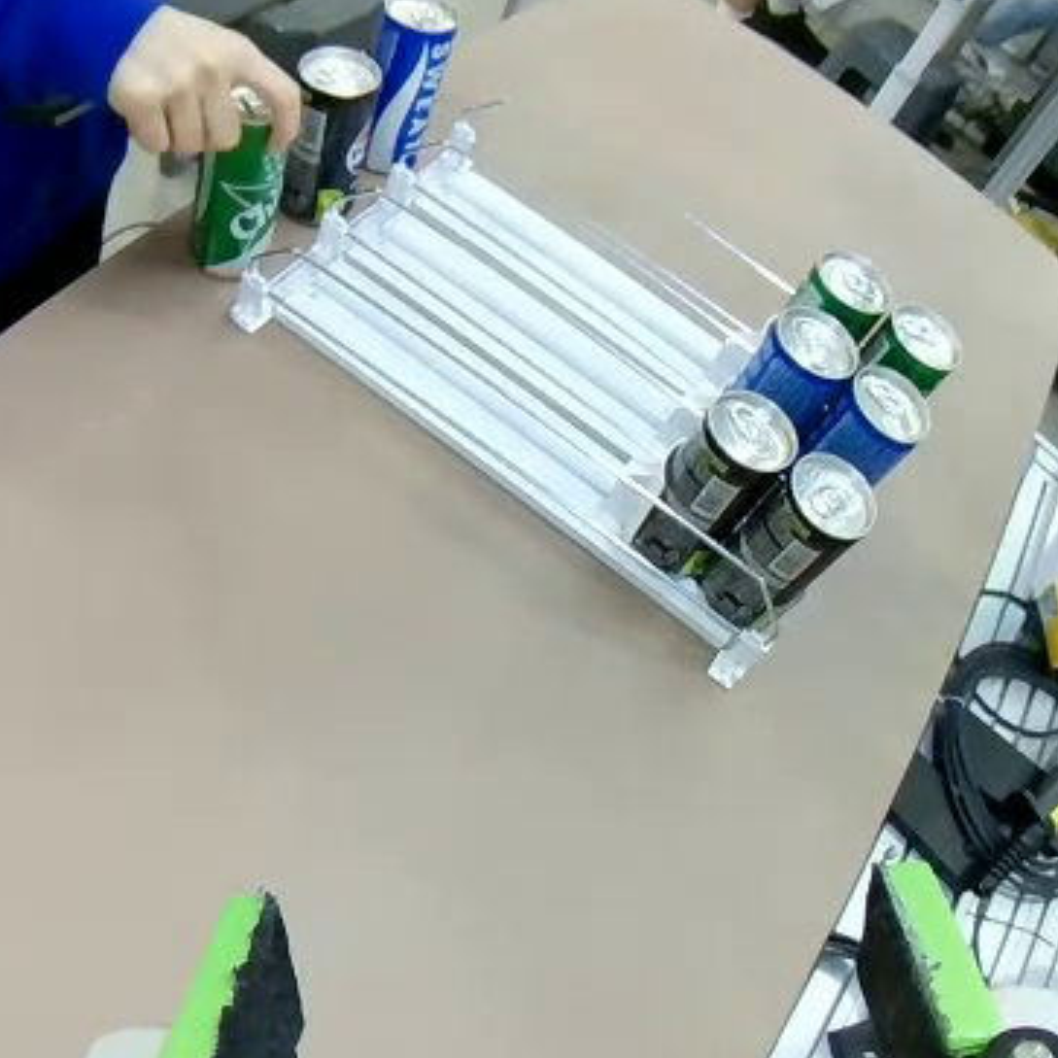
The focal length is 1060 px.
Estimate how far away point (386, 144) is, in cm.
69.3
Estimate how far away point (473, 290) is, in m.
0.68
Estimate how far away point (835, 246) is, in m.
0.84
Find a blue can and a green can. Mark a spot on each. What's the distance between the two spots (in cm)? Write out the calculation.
Blue can: pixel (805, 359), depth ≈ 54.7 cm
Green can: pixel (243, 179), depth ≈ 56.3 cm
Difference in the image plane ≈ 33.3 cm
Depth difference = 56.3 − 54.7 = 1.6 cm
Total distance = √(difference in the image plane² + depth difference²) = √(33.3² + 1.6²) = 33.3 cm
